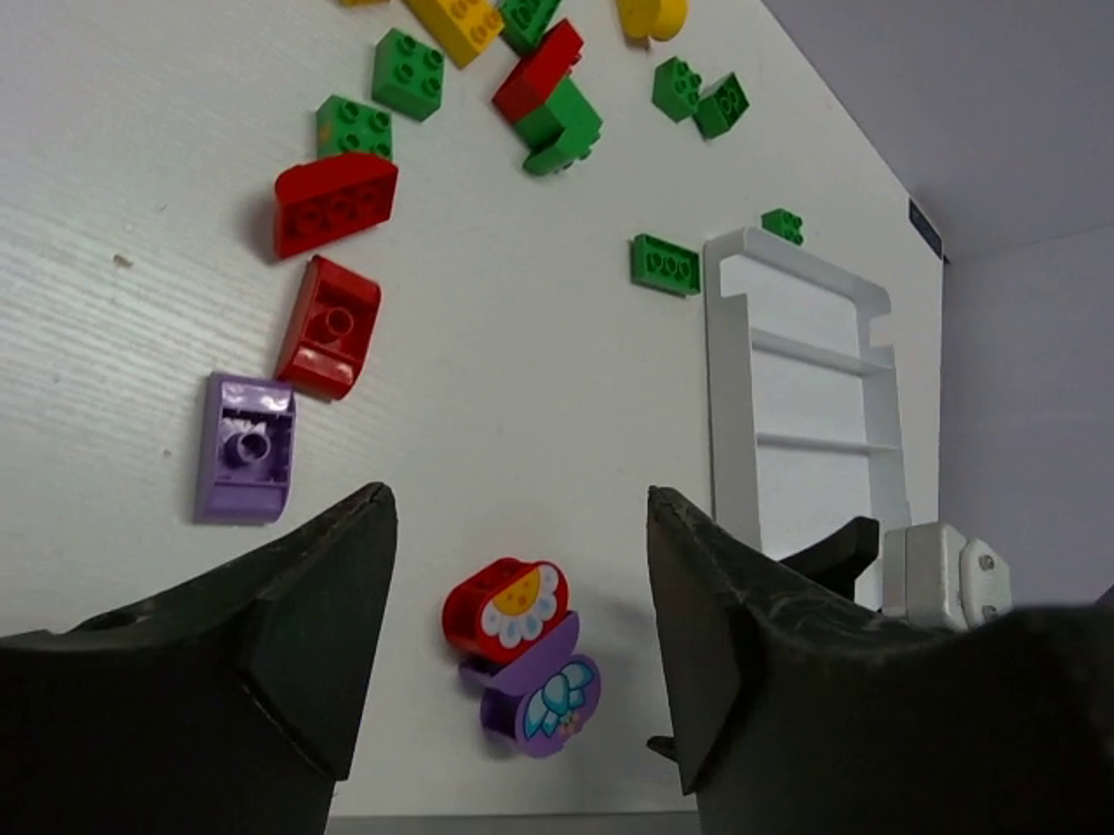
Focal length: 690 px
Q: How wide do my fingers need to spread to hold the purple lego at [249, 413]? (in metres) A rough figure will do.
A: The purple lego at [249, 413]: about 0.03 m.
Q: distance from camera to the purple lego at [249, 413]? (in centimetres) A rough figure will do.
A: Maybe 28 cm.
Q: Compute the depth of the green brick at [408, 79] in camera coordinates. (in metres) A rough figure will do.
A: 0.35 m or so.
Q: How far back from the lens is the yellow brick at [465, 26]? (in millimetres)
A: Maybe 377 mm.
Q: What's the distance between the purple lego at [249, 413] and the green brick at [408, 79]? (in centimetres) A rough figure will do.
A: Somewhere around 19 cm.
